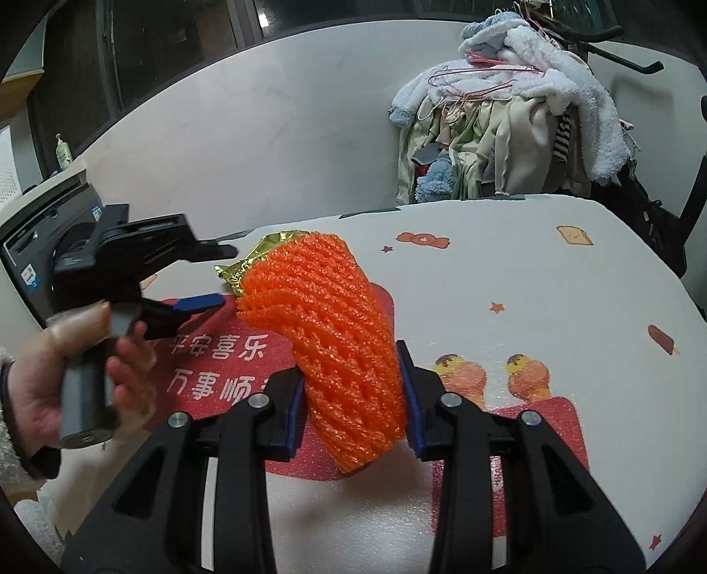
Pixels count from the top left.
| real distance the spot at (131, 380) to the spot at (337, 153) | 39.8 in |
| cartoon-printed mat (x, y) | (552, 283) |
